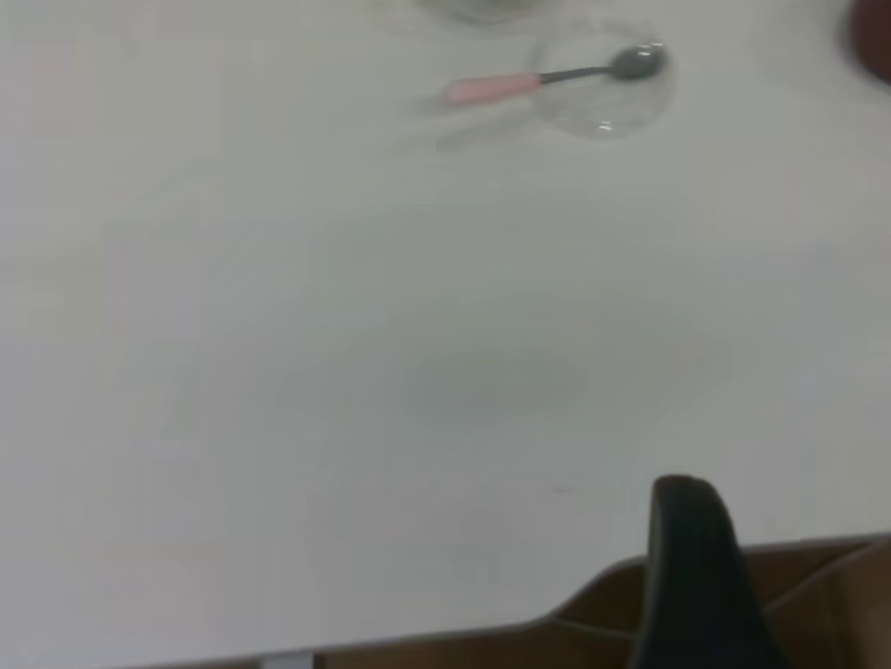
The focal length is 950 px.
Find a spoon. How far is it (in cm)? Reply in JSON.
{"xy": [641, 63], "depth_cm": 59.1}
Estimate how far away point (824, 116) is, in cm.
57.6
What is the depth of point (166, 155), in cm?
56.8
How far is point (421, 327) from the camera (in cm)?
52.0
